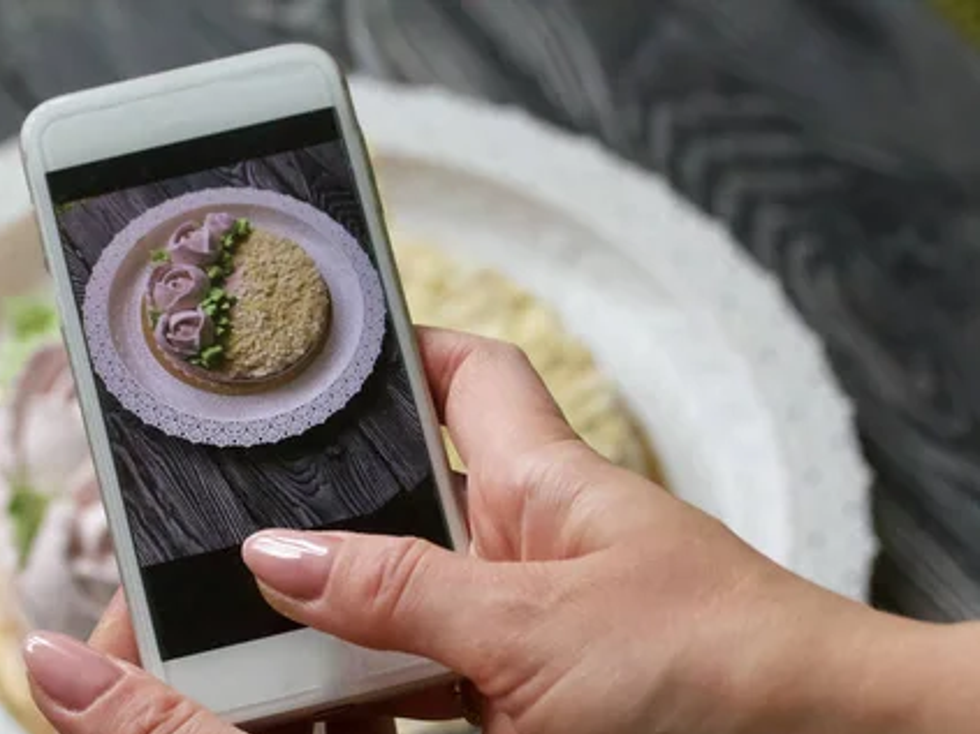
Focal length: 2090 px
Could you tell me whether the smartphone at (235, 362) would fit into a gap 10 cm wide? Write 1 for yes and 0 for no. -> 1
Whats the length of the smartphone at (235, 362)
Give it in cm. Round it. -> 14 cm
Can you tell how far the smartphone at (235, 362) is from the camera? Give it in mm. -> 430 mm
